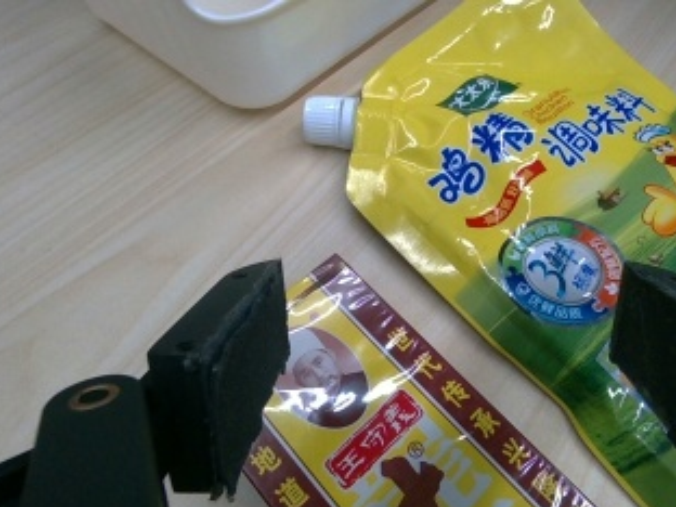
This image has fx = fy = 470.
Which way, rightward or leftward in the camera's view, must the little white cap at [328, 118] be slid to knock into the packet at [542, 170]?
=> rightward
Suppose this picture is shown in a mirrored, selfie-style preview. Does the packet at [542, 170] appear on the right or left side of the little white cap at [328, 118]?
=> left
